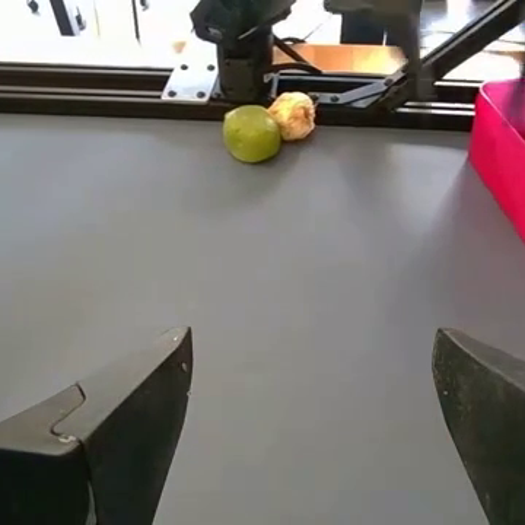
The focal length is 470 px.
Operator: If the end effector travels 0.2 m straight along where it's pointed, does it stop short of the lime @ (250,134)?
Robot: yes
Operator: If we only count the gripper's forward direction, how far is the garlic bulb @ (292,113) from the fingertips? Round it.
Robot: 37 cm
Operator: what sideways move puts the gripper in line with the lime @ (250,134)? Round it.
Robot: left by 3 cm
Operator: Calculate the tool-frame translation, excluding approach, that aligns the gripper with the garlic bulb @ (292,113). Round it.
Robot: right by 1 cm; up by 4 cm
